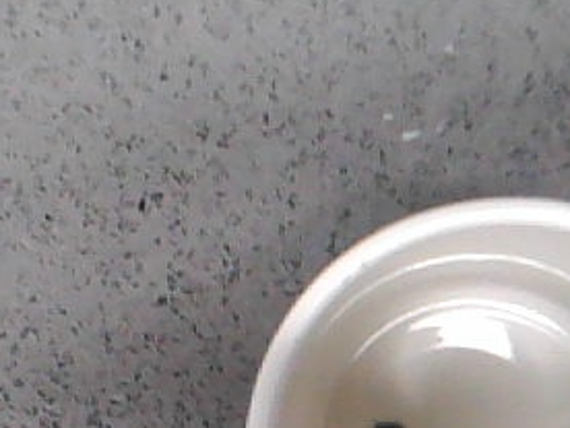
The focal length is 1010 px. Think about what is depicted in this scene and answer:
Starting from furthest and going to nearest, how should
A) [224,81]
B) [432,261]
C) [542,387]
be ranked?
[224,81], [542,387], [432,261]

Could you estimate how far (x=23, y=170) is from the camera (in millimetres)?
292

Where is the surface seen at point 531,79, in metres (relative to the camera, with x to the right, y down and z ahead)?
(0.066, -0.036, 0.283)

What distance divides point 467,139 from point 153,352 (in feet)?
0.339

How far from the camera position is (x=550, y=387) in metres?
0.265

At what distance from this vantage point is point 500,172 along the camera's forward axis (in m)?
0.278

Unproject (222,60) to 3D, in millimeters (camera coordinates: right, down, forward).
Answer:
(-18, -44, 293)

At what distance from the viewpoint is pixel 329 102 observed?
0.287 m

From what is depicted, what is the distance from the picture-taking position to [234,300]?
0.278 m

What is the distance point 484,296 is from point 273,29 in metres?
0.096

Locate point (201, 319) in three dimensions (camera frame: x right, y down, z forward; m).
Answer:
(-0.023, 0.029, 0.278)

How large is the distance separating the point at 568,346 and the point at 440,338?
1.25 inches

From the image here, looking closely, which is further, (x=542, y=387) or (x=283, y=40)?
(x=283, y=40)

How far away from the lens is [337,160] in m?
0.283

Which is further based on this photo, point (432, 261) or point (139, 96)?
point (139, 96)

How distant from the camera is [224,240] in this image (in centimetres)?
28.2

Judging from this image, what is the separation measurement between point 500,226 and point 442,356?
83 millimetres

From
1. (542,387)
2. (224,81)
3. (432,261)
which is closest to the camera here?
(432,261)

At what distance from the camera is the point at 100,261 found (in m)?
0.284

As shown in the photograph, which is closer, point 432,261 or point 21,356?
point 432,261

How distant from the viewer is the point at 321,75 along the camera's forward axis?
28.9 centimetres

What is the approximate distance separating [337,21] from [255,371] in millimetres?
101
